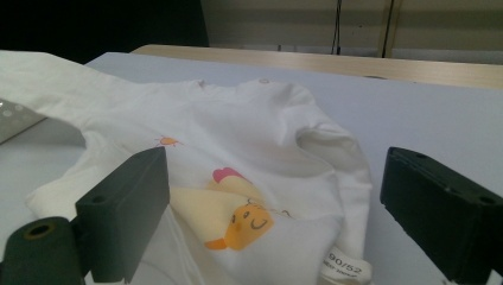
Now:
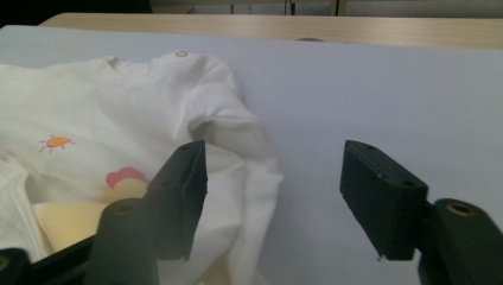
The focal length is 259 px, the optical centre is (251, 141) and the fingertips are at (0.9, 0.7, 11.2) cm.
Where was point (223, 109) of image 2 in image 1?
[322, 124]
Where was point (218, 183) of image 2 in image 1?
[318, 185]
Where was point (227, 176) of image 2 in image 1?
[323, 180]
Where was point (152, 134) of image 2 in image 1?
[255, 141]
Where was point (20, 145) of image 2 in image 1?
[137, 140]
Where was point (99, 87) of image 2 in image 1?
[193, 103]
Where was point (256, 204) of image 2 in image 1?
[352, 205]
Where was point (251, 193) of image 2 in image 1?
[344, 196]
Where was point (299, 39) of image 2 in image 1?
[364, 76]
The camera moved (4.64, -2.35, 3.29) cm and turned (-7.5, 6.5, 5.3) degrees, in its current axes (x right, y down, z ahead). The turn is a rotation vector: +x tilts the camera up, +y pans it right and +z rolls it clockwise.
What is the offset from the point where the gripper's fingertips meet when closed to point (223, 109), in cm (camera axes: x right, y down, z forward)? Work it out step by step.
Match in image 1: (322, 124)
Lens distortion: small
With the camera's turn undone = (322, 124) rotated by (7.5, -6.5, -5.3) degrees = (289, 85)
Parallax in x = 289 - 223 = 66 px
Pixels from centre = 289 - 251 = 38 px
Depth = (focal length * move right - pixels from centre * move ahead) / parallax = (259 * 4.64 - 38 * 3.29) / 66 = (1201.76 - 125.02) / 66 = 1076.74 / 66 = 16.3 cm
Right of the camera = (x - centre x) * depth / focal length = (223 - 251) * 16.3 / 259 = -1.8 cm
Down from the camera = (y - centre y) * depth / focal length = (109 - 141) * 16.3 / 259 = -2.0 cm
From the fingertips = (right, down, depth) - fingertips = (-1.8, -2.0, 16.3) - (0.9, 0.7, 11.2) = (-2.7, -2.7, 5.1) cm
Between the fingers? no
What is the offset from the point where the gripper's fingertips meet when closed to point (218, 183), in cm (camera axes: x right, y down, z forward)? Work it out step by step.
Match in image 1: (318, 185)
Lens distortion: small
With the camera's turn undone = (318, 185) rotated by (7.5, -6.5, -5.3) degrees = (289, 145)
Parallax in x = 289 - 218 = 71 px
Pixels from centre = 289 - 251 = 38 px
Depth = (focal length * move right - pixels from centre * move ahead) / parallax = (259 * 4.64 - 38 * 3.29) / 71 = (1201.76 - 125.02) / 71 = 1076.74 / 71 = 15.2 cm
Right of the camera = (x - centre x) * depth / focal length = (218 - 251) * 15.2 / 259 = -1.9 cm
Down from the camera = (y - centre y) * depth / focal length = (183 - 141) * 15.2 / 259 = 2.5 cm
From the fingertips = (right, down, depth) - fingertips = (-1.9, 2.5, 15.2) - (0.9, 0.7, 11.2) = (-2.8, 1.8, 4.0) cm
Between the fingers? no
